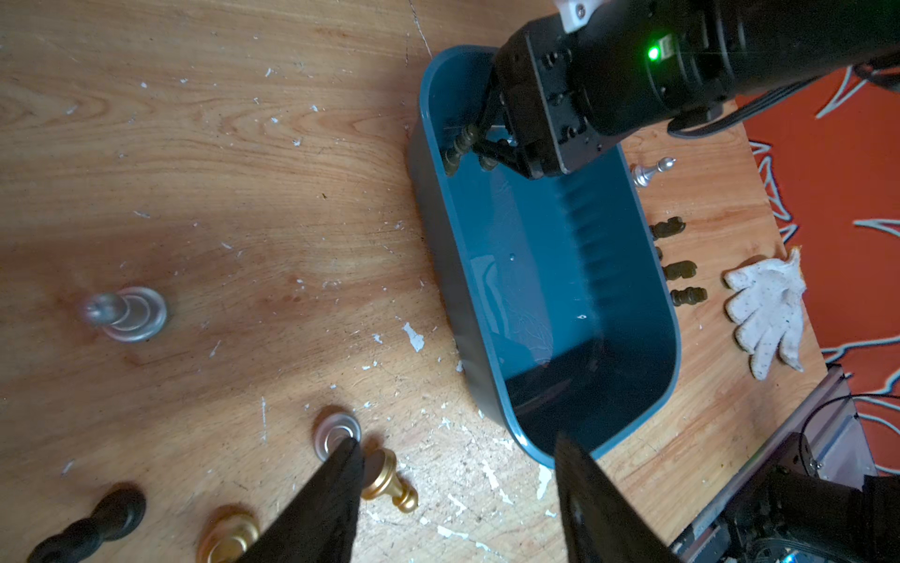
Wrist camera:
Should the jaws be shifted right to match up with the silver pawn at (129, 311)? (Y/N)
N

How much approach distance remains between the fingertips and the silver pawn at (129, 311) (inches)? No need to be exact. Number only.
2

